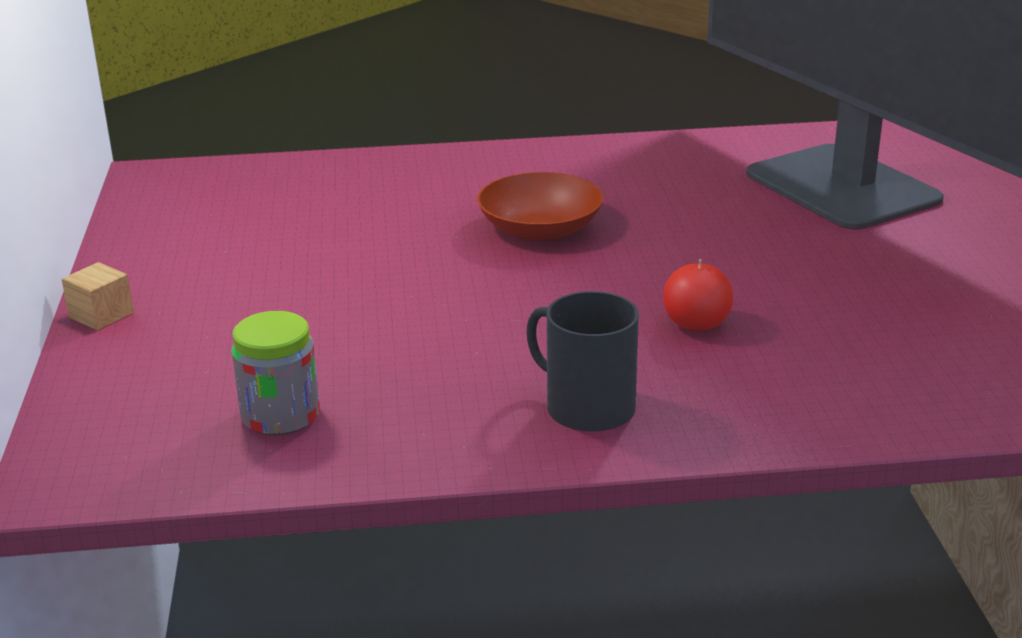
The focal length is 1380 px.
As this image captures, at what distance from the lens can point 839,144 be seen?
1805mm

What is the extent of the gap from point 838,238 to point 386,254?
549mm

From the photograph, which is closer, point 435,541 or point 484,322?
point 484,322

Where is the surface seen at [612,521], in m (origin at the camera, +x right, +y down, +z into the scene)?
(0.172, 0.341, 2.332)

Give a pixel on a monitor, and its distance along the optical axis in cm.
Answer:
(890,76), 167.9 cm

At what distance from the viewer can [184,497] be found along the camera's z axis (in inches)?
49.09

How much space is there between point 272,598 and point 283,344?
3.271 feet

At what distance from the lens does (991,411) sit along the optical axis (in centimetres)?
134.7

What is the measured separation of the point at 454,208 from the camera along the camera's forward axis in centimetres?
177.7

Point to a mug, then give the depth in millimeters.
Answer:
(588,361), 1290 millimeters

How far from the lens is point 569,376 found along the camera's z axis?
1.305 m

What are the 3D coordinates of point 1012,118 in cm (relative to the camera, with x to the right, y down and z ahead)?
(55.5, -22.3, 153.3)

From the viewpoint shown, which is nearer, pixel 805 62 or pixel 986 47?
pixel 986 47

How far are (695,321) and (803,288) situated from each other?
0.594ft

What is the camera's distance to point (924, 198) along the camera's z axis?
5.758 feet

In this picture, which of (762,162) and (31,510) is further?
(762,162)

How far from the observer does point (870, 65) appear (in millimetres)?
1703

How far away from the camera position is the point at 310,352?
1.313 meters

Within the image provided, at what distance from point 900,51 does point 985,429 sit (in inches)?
21.31
